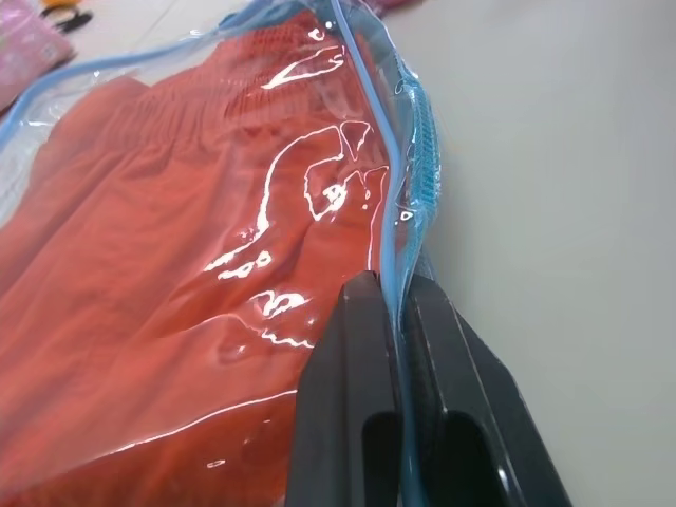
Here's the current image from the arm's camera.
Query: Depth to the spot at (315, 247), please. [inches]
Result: 4.5 in or so.
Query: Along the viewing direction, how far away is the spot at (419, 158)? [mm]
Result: About 109 mm.
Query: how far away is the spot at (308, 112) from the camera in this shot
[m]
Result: That's 0.148 m.
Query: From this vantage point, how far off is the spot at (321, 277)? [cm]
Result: That's 10.7 cm.
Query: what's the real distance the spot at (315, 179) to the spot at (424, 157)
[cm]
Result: 3.6 cm or so.
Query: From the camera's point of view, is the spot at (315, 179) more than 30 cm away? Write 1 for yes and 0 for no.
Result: 0
